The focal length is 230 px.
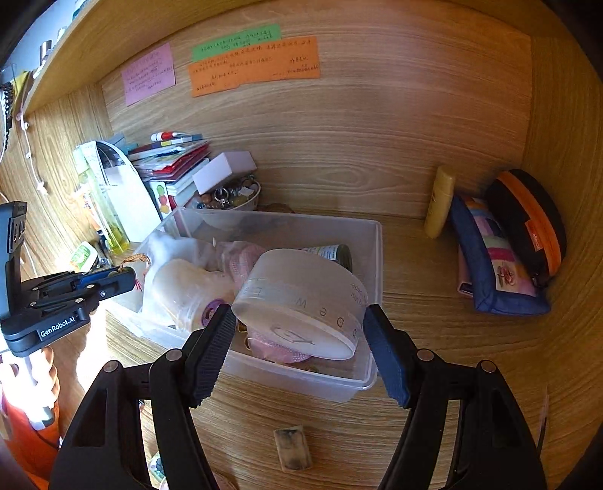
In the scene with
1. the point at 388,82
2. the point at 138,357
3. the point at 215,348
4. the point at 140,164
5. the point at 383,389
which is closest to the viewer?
the point at 215,348

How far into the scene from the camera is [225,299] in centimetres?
17.5

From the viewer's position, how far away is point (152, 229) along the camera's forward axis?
328 millimetres

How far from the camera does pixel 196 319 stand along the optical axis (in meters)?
0.156

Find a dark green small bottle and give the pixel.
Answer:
(332, 253)

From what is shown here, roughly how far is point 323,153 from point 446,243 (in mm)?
222

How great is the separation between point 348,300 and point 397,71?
0.286m

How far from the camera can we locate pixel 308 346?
0.118m

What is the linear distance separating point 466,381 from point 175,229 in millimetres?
320

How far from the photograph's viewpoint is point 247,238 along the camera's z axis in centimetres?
27.4

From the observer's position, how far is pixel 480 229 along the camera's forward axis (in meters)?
0.206

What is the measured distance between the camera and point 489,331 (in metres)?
0.179

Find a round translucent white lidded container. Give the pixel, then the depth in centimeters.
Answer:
(302, 302), 9.8 centimeters

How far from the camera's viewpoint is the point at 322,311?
98 mm

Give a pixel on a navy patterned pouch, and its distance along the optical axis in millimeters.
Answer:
(494, 264), 173 millimeters

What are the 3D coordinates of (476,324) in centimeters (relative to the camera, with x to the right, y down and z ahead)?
(19.6, 8.1, 19.1)

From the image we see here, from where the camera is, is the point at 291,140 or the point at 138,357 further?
the point at 291,140

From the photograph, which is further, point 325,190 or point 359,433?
point 325,190

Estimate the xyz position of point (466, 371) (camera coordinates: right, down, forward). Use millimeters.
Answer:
(64, 46, 62)

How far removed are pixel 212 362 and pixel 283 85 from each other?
1.059 ft
